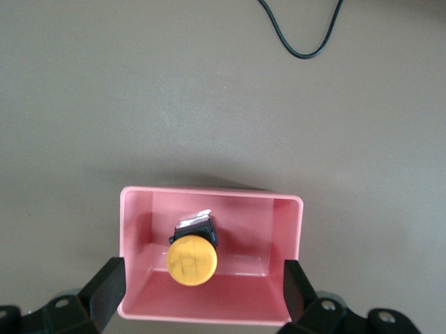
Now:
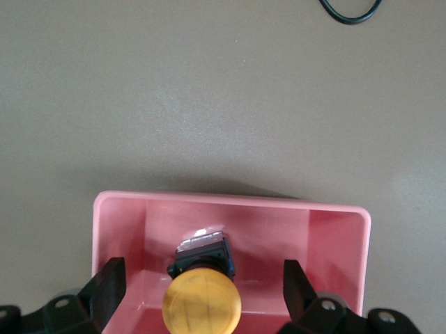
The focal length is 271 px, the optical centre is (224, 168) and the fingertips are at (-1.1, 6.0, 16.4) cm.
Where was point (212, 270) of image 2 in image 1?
[198, 237]
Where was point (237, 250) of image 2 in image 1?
[220, 228]
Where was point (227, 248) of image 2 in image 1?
[212, 226]
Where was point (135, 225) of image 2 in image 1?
[146, 209]
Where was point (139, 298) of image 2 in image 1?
[148, 264]
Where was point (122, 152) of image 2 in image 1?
[134, 156]
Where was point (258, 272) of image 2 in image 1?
[235, 244]
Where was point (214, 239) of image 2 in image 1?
[203, 220]
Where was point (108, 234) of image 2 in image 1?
[129, 216]
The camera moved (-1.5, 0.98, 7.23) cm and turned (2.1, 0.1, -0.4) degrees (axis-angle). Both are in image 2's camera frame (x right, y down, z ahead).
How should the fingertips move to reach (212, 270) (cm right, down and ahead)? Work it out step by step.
In image 1: (198, 237)
Lens distortion: small
With the camera's turn undone = (198, 237) rotated by (-2.1, -0.1, 0.4) degrees = (197, 248)
Shift in y = 248 - 270 = -22 px
Pixels from centre = 248 - 168 = 80 px
Depth = (focal length * move down - pixels from centre * move ahead) / shift = (271 * 0.98 - 80 * 7.23) / (-22) = (265.58 - 578.4) / (-22) = -312.82 / (-22) = 14.2 cm
Right of the camera = (x - centre x) * depth / focal length = (212 - 224) * 14.2 / 271 = -0.6 cm
Down from the camera = (y - centre y) * depth / focal length = (270 - 168) * 14.2 / 271 = 5.3 cm
From the fingertips = (right, down, depth) - fingertips = (-0.6, 5.3, 14.2) - (-1.1, 6.0, 16.4) = (0.5, -0.7, -2.2) cm
Would closing now pinch that exact spot? yes
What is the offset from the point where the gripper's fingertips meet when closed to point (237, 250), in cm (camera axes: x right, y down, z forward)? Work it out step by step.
In image 1: (220, 228)
Lens distortion: small
With the camera's turn undone = (220, 228) rotated by (-2.1, -0.1, 0.4) degrees = (219, 238)
Shift in x = 219 - 237 = -18 px
Pixels from centre = 219 - 224 = -5 px
Depth = (focal length * move right - pixels from centre * move ahead) / shift = (271 * (-1.5) - (-5) * 7.23) / (-18) = (-406.5 - (-36.15)) / (-18) = -370.35 / (-18) = 20.6 cm
Right of the camera = (x - centre x) * depth / focal length = (237 - 224) * 20.6 / 271 = 1.0 cm
Down from the camera = (y - centre y) * depth / focal length = (250 - 168) * 20.6 / 271 = 6.2 cm
From the fingertips = (right, down, depth) - fingertips = (1.0, 6.2, 20.6) - (-1.1, 6.0, 16.4) = (2.1, 0.2, 4.2) cm
Would closing now pinch that exact spot? no
